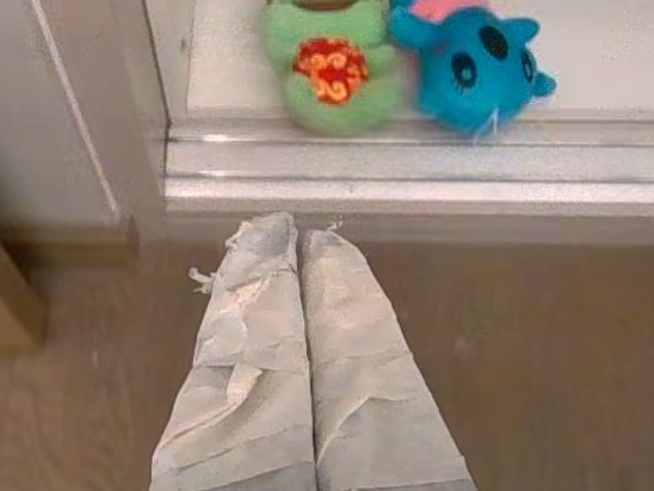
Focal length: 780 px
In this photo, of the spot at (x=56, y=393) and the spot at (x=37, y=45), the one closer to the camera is the spot at (x=37, y=45).
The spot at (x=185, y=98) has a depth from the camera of 760 mm.
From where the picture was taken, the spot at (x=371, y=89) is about 724 mm away.
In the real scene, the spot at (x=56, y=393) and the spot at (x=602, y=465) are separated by 491 mm, point to point.
